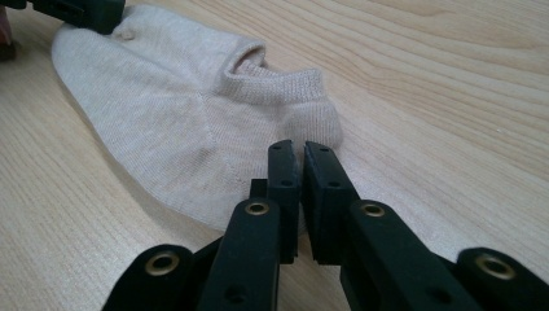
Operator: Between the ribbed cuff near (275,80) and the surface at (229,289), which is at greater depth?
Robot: The ribbed cuff near (275,80)
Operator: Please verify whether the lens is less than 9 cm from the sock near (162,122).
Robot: No
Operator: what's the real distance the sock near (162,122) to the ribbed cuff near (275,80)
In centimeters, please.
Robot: 5.2 cm
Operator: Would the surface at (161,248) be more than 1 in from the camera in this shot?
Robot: Yes
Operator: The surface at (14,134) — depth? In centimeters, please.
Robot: 14.4 cm
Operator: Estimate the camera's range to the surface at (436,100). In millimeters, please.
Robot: 133 mm
